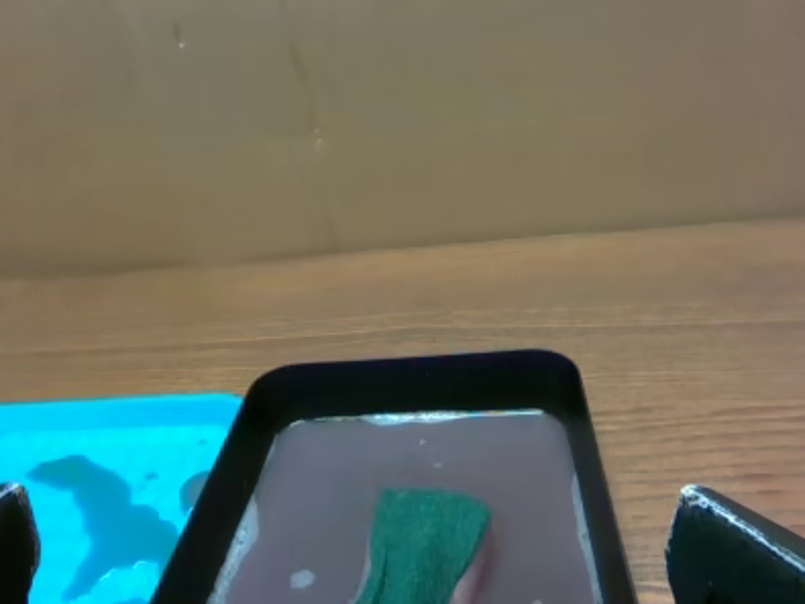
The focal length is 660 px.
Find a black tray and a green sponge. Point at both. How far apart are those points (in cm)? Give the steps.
Black tray: at (514, 380), depth ≈ 38.0 cm
Green sponge: at (428, 523), depth ≈ 29.1 cm
Offset in the image plane ≈ 7.7 cm
Depth offset = 38.0 - 29.1 = 8.9 cm
Total distance = √(offset in the image plane² + depth offset²) = √(7.7² + 8.9²) = 11.8 cm
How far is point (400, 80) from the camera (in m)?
0.568
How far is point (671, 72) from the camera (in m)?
0.524
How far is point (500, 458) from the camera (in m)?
0.355
